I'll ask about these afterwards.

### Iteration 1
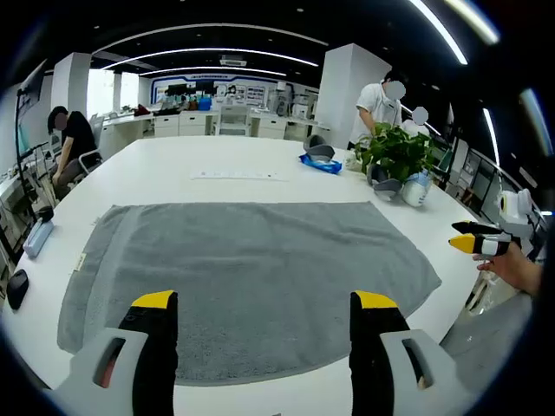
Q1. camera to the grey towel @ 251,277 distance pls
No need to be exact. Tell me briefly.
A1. Roughly 25 cm from the viewpoint.

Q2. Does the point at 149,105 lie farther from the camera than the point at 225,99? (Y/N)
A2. Y


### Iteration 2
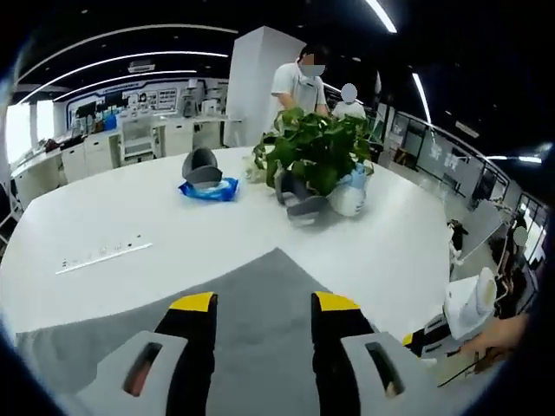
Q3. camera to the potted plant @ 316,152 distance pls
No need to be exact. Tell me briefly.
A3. Estimated at 46 cm.

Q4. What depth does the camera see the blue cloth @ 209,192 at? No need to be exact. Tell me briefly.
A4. Roughly 50 cm.

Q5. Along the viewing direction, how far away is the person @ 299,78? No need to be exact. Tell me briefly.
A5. Depth: 114 cm.

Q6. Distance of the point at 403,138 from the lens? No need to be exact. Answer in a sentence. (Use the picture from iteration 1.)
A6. The camera is 53 cm from the point at 403,138.

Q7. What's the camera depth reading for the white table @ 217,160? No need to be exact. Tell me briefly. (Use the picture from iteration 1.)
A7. Roughly 63 cm.

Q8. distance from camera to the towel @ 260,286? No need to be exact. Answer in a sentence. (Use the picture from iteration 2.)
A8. That's 29 cm.

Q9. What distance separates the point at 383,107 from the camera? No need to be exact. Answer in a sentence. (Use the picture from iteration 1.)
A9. I'd say 121 cm.

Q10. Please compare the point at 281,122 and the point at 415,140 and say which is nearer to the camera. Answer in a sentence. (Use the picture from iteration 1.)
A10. That would be the point at 415,140.

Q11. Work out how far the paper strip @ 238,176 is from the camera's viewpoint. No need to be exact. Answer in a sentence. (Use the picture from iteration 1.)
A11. I'd estimate 53 cm.

